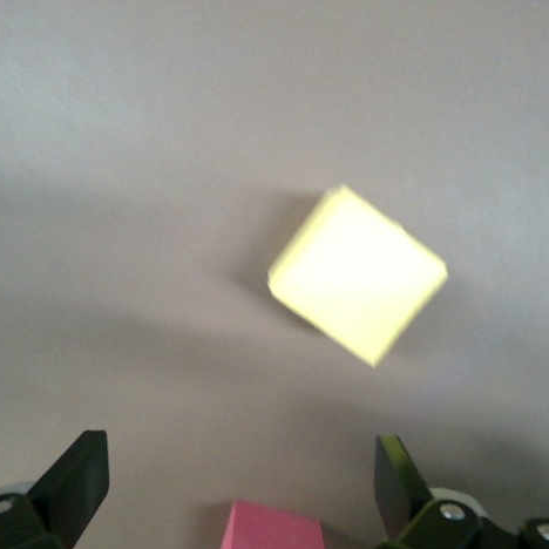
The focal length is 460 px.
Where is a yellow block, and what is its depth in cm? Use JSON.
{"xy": [352, 272], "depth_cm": 21.5}
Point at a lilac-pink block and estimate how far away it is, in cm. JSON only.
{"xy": [263, 534], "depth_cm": 27.1}
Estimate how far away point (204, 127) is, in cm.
26.2
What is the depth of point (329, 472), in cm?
29.8
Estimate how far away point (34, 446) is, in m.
0.296
